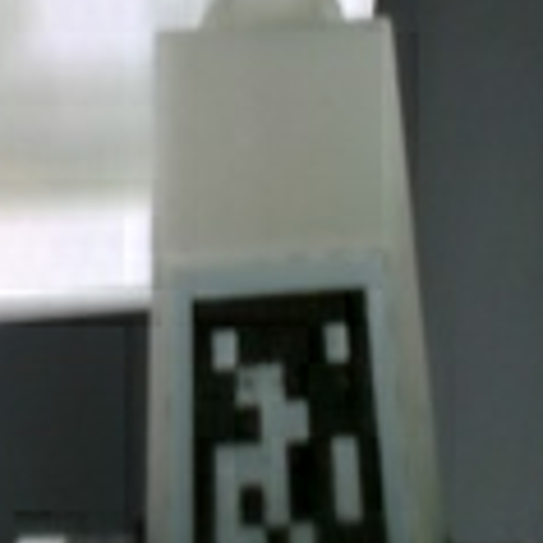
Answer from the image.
Measured from the camera, is the surface at (517,158) farther than the surface at (2,163)? (Y/N)
Answer:
Y
Measure the surface at (457,393) to the surface at (517,158), straight line. Measure in centimeters. Roughly is fine.
Answer:
8
Give an estimate of the distance between the surface at (531,480) and the surface at (34,462). Measure in centimeters. Roughly is fine.
Answer:
26
Estimate how far the surface at (531,66) lies from the surface at (2,163) in the physical scene. Measure in centimeters. Roughly is fine.
Answer:
22
